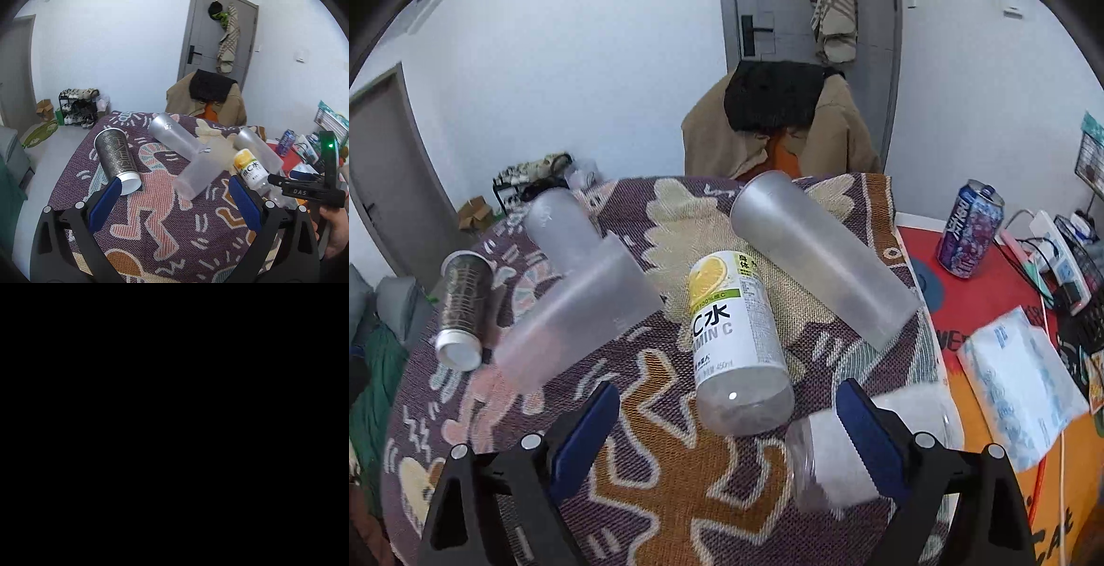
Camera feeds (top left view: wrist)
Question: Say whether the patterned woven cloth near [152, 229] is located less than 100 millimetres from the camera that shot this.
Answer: No.

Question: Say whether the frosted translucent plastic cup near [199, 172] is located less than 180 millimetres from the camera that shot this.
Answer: No.

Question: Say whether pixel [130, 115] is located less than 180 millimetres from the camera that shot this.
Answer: No.

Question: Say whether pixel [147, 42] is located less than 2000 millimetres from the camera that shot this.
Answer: Yes.

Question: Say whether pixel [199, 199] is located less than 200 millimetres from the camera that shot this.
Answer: No.

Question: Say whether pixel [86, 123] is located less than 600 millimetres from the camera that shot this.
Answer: No.

